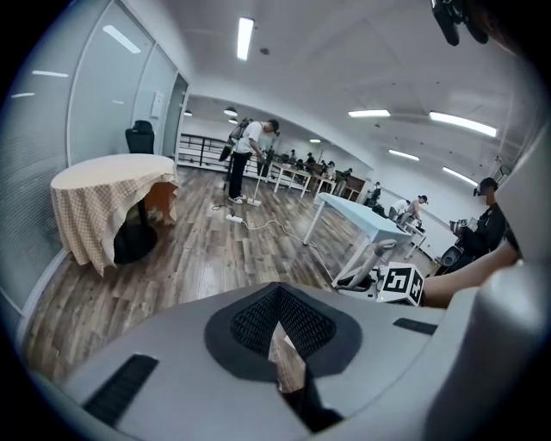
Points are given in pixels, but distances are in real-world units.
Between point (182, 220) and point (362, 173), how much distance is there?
23.587 ft

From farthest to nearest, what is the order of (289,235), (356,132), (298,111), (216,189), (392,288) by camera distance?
1. (356,132)
2. (298,111)
3. (216,189)
4. (289,235)
5. (392,288)

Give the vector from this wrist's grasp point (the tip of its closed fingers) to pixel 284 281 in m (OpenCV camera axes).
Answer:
(0.054, 0.530, 1.034)

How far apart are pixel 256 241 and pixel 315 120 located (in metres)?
4.360

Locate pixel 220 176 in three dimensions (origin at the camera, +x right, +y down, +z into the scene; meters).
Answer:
(-1.617, -1.209, 3.427)

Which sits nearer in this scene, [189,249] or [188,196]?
[189,249]

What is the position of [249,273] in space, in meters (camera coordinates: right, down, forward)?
(-0.257, 0.494, 1.106)

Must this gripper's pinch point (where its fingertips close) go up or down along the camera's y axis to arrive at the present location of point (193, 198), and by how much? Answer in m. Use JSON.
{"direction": "up", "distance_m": 0.389}

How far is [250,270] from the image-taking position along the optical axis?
1142 mm

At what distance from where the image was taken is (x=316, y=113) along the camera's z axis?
11.401 ft

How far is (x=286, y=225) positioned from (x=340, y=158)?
5155 millimetres

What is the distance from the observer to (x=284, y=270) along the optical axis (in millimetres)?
1268

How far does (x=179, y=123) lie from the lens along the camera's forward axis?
246.8cm

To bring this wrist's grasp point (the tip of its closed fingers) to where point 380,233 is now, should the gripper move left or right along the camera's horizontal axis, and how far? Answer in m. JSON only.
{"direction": "right", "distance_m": 0.820}

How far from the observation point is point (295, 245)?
1.687 metres

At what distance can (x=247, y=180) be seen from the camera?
3792 millimetres

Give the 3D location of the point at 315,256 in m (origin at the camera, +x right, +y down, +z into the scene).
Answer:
(0.488, 0.488, 1.618)

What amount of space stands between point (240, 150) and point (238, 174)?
401mm

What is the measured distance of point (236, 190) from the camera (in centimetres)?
219.1

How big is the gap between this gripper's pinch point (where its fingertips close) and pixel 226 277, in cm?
107.8

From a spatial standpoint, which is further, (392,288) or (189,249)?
(189,249)

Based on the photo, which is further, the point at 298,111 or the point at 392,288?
the point at 298,111

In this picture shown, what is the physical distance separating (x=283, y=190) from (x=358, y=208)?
9.151 feet

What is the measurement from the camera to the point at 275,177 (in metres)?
4.769

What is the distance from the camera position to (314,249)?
1.746m

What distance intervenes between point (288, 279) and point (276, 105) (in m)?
4.345

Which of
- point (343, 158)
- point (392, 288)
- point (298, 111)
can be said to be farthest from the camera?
point (343, 158)
